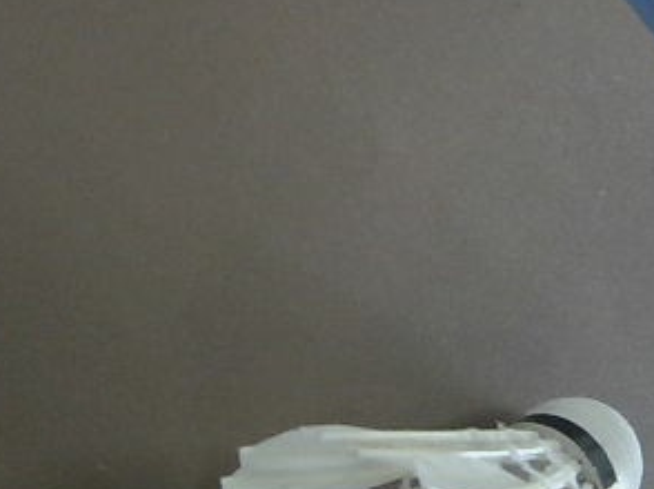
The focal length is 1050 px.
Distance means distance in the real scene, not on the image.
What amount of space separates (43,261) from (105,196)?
16mm

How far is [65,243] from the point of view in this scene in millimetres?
181

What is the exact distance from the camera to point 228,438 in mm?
194

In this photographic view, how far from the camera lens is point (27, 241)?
17.7 centimetres

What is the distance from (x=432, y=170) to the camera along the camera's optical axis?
0.223 meters

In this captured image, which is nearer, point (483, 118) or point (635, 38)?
point (483, 118)

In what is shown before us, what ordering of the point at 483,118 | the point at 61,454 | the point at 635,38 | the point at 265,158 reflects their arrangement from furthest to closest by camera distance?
the point at 635,38 → the point at 483,118 → the point at 265,158 → the point at 61,454

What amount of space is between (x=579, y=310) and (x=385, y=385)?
0.057 metres

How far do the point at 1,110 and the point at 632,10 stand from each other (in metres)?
0.160

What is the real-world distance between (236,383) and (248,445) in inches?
0.46

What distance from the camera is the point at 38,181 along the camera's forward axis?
179 mm

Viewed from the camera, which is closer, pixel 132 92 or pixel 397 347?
pixel 132 92

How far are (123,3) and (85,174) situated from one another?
32 mm

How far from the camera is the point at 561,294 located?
0.241m

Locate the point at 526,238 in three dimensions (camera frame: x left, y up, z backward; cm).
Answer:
(-4.5, 0.1, -23.6)

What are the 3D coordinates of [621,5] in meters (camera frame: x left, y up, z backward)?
(-0.074, 0.060, -0.258)

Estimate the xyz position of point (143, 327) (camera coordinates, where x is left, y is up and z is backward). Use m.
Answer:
(0.032, -0.015, -0.187)

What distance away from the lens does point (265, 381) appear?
0.199 m

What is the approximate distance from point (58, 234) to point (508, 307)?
4.00 inches

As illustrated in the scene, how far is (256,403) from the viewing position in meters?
0.198

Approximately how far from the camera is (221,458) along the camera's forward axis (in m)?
0.193

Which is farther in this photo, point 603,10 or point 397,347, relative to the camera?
point 603,10

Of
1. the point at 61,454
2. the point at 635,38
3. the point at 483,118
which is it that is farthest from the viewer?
the point at 635,38
